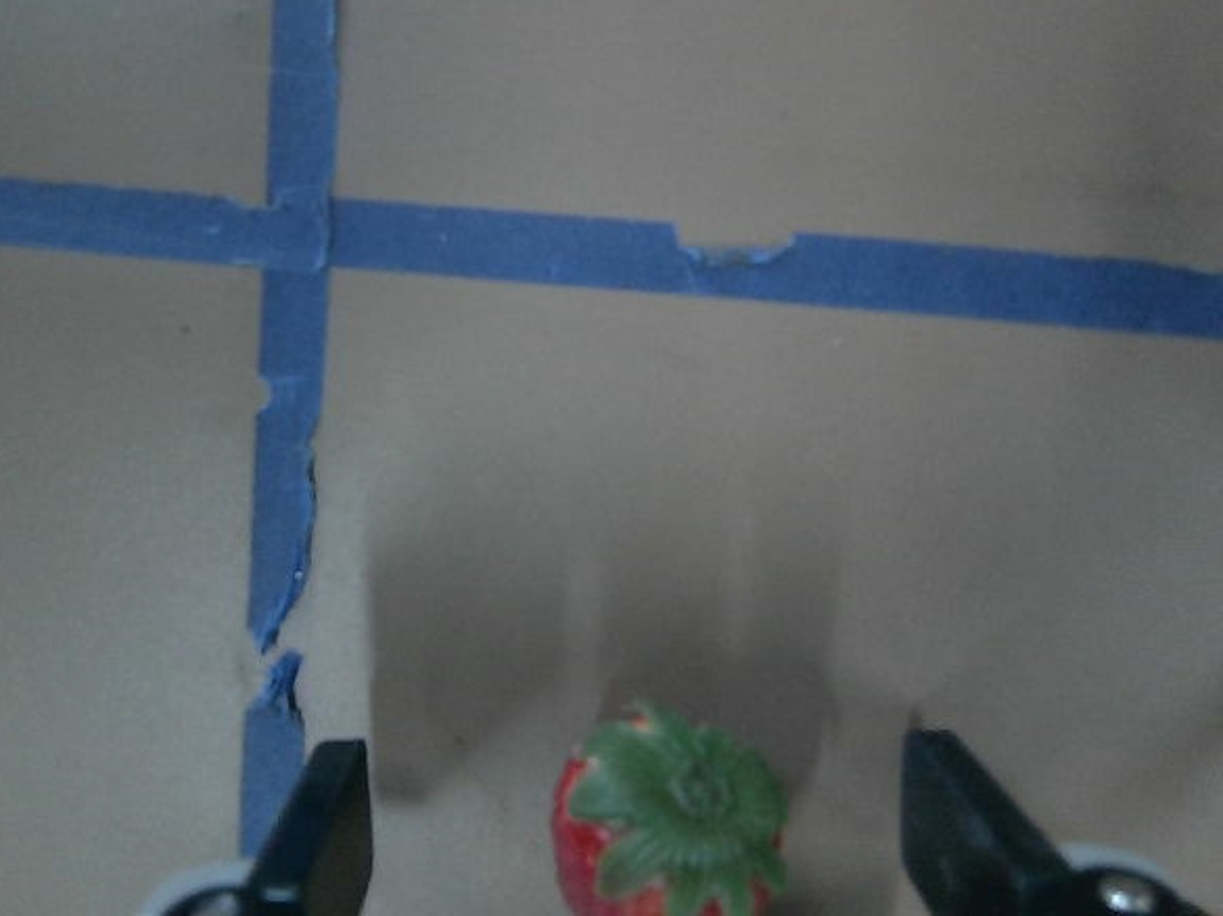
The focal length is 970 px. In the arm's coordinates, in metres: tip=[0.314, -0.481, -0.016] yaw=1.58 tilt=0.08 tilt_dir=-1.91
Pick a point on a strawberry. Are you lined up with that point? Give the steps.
Strawberry: at (667, 810)
Going straight down, the gripper lands at: (630, 767)
Offset right in the image ≈ 0.005 m
Offset up in the image ≈ 0.010 m, ignoring height (the point only appears below the landing spot because of the viewpoint)
Image right, in the arm's axes = (cos(yaw), sin(yaw)) = (cos(1.58), sin(1.58)) = (-0.009, 1.000)
Image up, in the arm's axes = (-sin(yaw), cos(yaw)) = (-1.000, -0.009)
Move = offset right * image right + offset up * image up = 0.005 * (-0.009, 1.000) + 0.010 * (-1.000, -0.009) = (-0.010, 0.005) m
Goal = tip + move = (0.314, -0.481) + (-0.010, 0.005) = (0.304, -0.476) m
Length of the move = sqrt((-0.010)^2 + 0.005^2) = 0.011 m
Lined up (within 0.02 m)? 0.011 < 0.02, so yes
